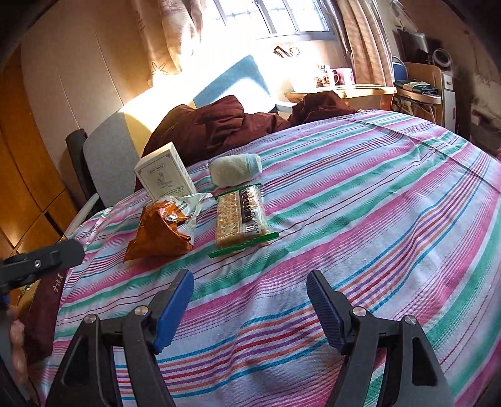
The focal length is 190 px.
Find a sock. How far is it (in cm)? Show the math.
Location: (235, 169)
Edge pixels: (210, 175), (262, 165)
Size in the image = √((262 - 210)² + (175 - 165)²) = 53 px
Physical size ≈ 7.4 cm
Distance = focal length × physical size / size in the image = 190 × 7.4 / 53 = 26.5 cm
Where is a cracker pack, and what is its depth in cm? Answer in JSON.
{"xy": [241, 216], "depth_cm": 18.3}
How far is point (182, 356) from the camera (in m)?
0.10
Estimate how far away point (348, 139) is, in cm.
29.1
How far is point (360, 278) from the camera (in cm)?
11.3
